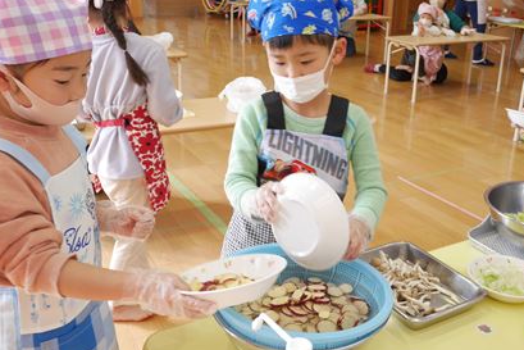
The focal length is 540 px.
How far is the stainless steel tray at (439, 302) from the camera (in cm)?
134.1
